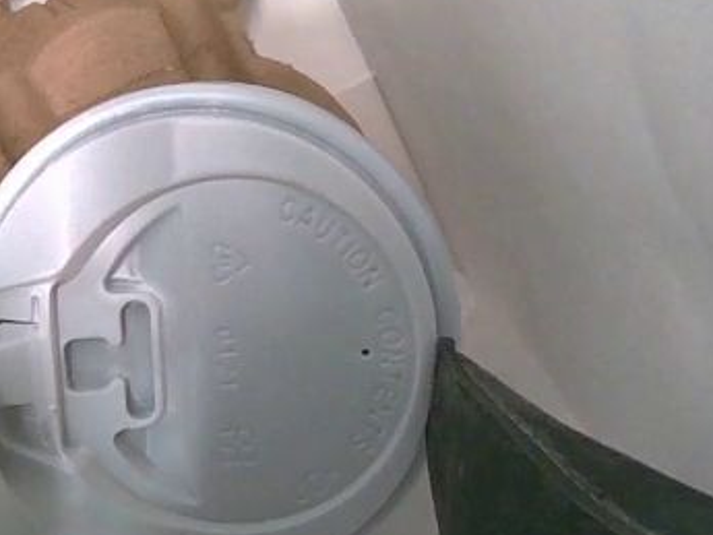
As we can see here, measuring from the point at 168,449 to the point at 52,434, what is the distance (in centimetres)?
1.9

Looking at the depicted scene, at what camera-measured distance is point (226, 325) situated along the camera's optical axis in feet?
0.47

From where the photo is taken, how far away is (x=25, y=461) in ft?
0.46

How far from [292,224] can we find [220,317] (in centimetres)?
1.9

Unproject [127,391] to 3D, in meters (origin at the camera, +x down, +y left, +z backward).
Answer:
(0.020, 0.038, -0.143)

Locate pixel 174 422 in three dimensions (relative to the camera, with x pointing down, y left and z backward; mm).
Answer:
(26, 31, -146)

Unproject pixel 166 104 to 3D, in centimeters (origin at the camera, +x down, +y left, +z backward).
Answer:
(-2.6, 3.1, -14.0)

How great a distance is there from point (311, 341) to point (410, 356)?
1.6 cm

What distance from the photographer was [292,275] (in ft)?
0.48

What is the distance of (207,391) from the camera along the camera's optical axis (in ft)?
0.48

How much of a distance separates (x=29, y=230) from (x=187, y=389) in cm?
3.7

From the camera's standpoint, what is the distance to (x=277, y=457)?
15.0 centimetres

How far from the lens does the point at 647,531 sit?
8.1 centimetres

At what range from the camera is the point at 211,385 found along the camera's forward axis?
0.478 ft

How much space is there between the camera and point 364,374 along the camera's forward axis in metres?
0.15

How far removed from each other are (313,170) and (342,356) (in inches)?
1.21

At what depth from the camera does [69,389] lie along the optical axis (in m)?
0.14

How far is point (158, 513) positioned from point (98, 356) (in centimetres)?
2.9
